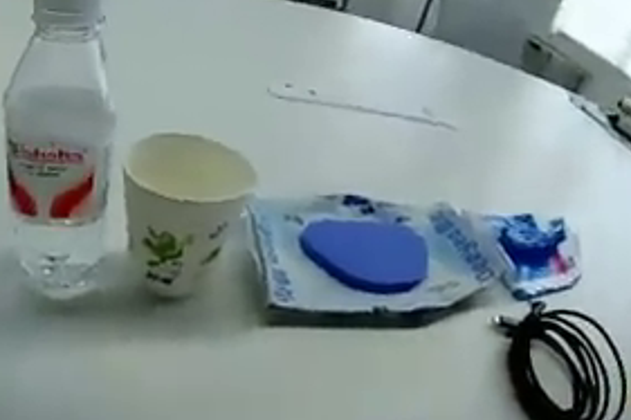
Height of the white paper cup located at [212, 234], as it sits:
7.9cm
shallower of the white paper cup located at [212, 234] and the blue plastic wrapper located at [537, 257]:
the white paper cup
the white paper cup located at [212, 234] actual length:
8.9cm
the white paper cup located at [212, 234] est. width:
5.8cm
